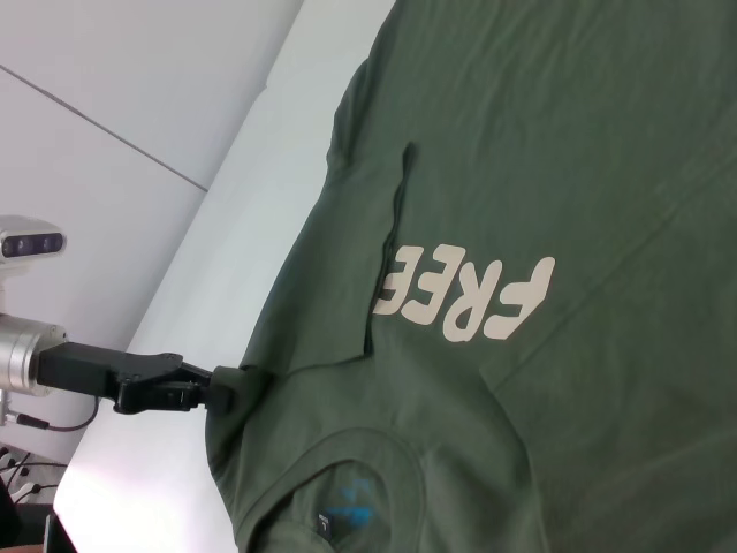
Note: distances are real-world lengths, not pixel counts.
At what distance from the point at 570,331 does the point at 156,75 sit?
78.8 centimetres

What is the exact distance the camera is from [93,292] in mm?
923

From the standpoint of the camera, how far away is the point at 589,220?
1.205 ft

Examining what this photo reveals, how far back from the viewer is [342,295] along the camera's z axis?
1.718 ft

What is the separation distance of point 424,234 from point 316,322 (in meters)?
0.11

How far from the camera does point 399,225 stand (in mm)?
515

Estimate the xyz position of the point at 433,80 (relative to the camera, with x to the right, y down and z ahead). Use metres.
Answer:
(0.048, -0.163, 0.578)

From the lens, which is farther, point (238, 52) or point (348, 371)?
point (238, 52)

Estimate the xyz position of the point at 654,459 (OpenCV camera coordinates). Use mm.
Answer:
(112, 73, 283)

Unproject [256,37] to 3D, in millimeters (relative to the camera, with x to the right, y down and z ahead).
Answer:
(-174, -352, 1029)

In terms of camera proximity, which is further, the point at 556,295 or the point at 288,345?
the point at 288,345

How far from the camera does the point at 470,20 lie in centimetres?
57.4

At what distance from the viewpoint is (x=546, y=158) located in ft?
1.38

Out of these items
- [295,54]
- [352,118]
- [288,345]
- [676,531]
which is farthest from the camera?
[295,54]

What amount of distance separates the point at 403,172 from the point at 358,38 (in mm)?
296

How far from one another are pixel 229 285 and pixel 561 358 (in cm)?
46.5

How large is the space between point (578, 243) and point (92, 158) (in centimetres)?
74.0

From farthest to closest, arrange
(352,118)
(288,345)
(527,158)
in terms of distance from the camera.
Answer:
(352,118), (288,345), (527,158)

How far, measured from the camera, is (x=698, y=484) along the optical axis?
10.55 inches

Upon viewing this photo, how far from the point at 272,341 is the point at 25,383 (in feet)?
0.65

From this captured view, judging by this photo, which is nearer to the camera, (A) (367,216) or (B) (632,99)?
(B) (632,99)

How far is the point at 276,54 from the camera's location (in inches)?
41.23

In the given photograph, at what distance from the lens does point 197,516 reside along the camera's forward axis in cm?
54.4
